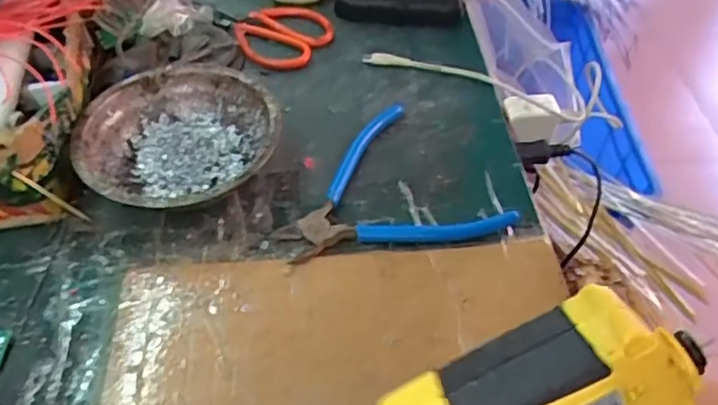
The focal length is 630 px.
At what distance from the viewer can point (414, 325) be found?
1.167 ft

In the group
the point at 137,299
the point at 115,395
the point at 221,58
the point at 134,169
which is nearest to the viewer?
the point at 115,395

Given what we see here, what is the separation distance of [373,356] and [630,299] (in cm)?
51.2

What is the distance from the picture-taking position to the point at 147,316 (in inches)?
13.92

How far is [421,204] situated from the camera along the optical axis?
0.416 metres

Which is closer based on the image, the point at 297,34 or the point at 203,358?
the point at 203,358

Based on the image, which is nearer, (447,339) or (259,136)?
(447,339)

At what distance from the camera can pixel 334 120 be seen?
474 mm

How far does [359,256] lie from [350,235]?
1.4 cm

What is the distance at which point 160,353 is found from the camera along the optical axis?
0.338 metres

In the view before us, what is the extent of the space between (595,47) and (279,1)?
1090 millimetres

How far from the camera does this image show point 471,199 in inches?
16.67

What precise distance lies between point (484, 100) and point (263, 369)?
10.70 inches

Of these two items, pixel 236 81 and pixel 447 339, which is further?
pixel 236 81

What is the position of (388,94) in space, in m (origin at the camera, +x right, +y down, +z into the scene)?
(0.023, -0.082, 0.482)

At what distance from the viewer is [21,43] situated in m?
0.391

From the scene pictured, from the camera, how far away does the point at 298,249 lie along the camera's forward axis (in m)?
0.391

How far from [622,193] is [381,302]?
0.819 metres

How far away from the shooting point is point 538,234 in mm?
404

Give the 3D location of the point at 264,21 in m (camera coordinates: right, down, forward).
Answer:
(-0.080, -0.153, 0.532)

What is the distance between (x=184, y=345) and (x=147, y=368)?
0.022 metres

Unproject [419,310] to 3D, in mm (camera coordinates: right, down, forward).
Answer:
(35, 62, 362)

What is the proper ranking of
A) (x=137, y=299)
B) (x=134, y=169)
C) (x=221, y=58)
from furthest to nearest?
1. (x=221, y=58)
2. (x=134, y=169)
3. (x=137, y=299)
